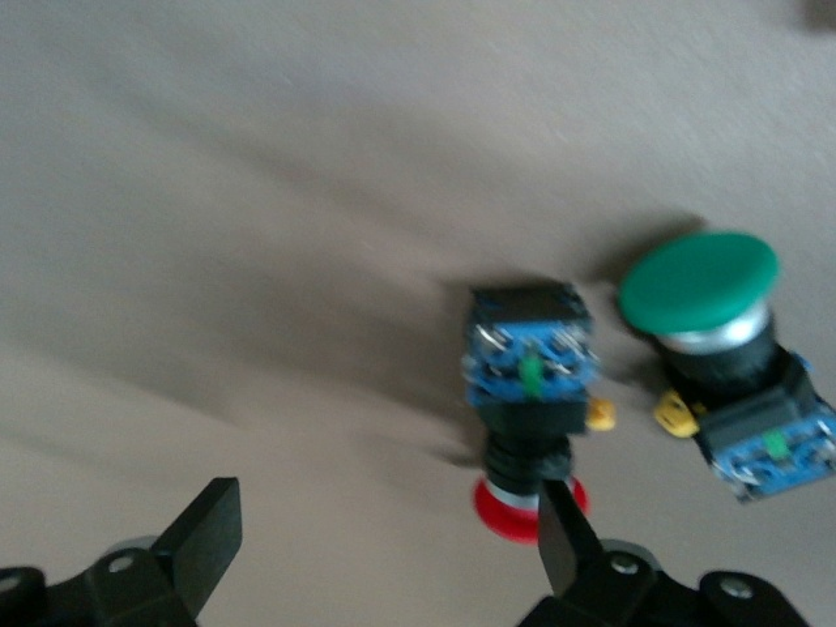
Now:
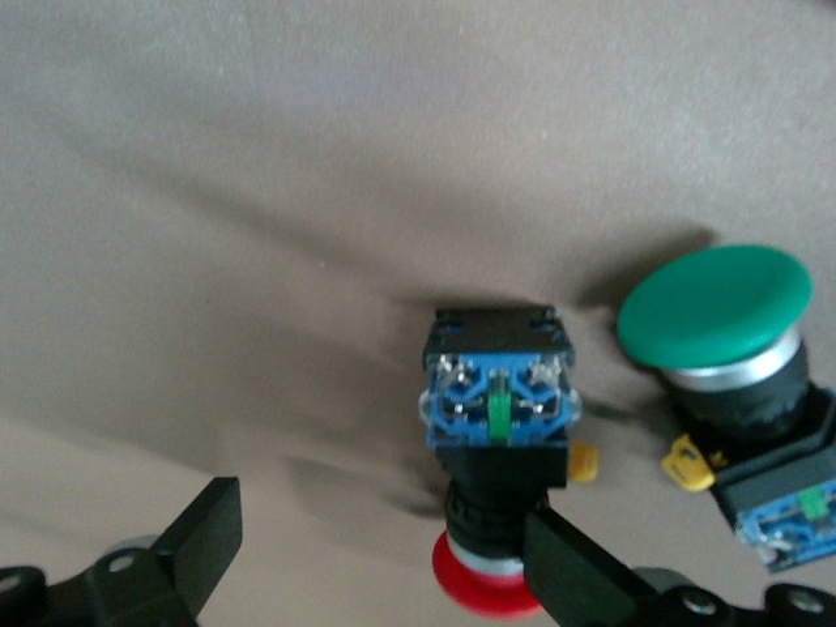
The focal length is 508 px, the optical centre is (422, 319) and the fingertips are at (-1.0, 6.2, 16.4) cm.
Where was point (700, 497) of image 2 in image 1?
[685, 441]
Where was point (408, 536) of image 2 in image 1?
[449, 482]
